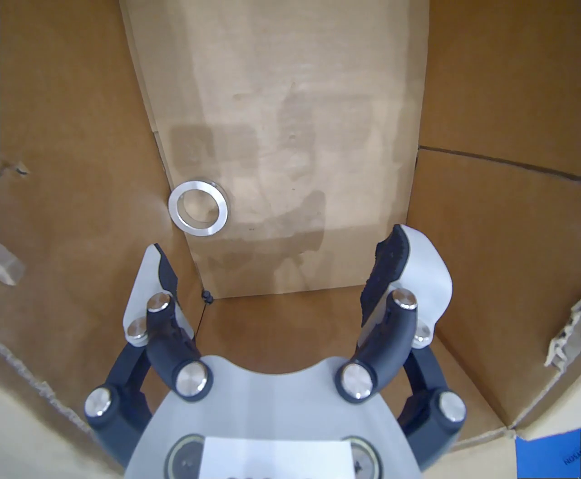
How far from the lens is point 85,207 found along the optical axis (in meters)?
0.099

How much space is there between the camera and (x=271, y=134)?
0.569 ft

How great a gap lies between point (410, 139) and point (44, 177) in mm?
235

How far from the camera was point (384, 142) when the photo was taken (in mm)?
180

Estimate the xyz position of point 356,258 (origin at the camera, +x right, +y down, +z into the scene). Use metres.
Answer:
(0.082, 0.029, 0.232)

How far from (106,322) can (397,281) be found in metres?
0.134

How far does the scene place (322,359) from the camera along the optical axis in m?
0.185

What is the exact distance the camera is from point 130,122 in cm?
14.1

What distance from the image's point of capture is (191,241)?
0.697 ft

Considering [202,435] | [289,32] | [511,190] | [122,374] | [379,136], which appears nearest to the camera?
[202,435]

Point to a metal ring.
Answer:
[198, 229]

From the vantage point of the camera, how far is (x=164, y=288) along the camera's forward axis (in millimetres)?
91

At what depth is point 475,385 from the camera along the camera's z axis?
0.463ft

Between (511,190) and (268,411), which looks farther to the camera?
(511,190)

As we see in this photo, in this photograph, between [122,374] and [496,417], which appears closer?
[122,374]

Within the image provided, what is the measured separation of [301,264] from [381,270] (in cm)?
14.2

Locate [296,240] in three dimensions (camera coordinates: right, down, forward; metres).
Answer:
(0.016, 0.008, 0.217)
